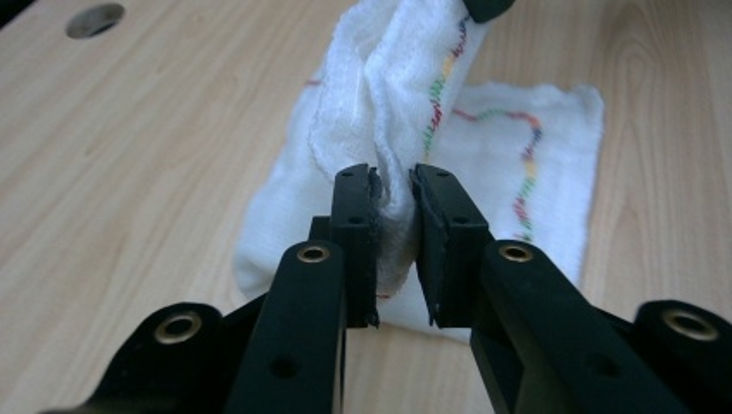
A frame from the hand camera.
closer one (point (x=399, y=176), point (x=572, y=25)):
point (x=399, y=176)
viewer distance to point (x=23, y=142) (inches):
9.5
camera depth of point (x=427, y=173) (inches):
3.8
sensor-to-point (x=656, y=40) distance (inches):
8.7
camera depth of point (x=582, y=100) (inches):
7.6
